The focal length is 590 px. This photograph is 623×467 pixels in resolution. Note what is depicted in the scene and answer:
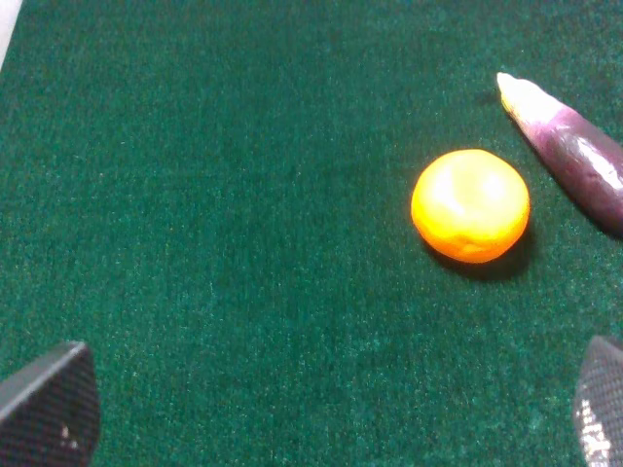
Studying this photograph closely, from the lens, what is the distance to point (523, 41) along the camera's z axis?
16.61 inches

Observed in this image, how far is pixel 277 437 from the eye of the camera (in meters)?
0.289

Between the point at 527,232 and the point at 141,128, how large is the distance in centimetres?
25.2

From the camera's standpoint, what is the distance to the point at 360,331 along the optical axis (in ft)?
1.034

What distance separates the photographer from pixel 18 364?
313mm

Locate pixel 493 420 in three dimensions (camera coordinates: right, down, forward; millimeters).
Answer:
(88, 92, 289)

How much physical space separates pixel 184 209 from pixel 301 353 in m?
0.117

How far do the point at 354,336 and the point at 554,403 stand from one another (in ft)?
0.336

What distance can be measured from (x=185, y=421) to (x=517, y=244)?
204 millimetres

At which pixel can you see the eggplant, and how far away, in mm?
(575, 152), 336 mm

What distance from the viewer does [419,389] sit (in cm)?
29.8

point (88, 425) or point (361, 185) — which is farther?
point (361, 185)

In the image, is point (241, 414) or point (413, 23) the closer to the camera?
point (241, 414)

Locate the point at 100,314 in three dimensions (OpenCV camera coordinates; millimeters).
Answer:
(-114, 46, 325)

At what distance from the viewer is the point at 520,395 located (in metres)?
0.295

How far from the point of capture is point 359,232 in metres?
0.348

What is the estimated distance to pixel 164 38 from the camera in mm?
444

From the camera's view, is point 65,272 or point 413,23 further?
point 413,23
